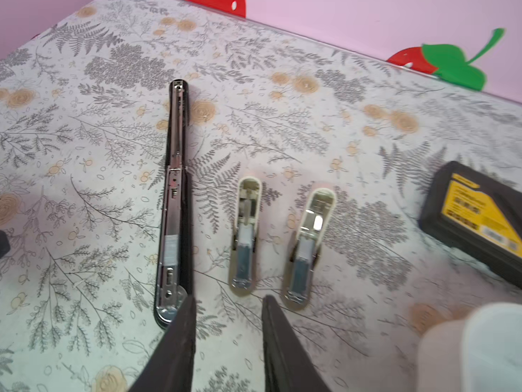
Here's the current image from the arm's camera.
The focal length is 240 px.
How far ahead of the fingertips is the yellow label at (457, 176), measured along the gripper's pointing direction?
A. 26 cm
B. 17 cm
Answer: B
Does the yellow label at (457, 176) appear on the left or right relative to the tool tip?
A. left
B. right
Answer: B
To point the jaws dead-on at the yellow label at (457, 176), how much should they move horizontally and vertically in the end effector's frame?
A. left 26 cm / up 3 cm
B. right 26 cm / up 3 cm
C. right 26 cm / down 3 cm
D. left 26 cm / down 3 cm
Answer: C
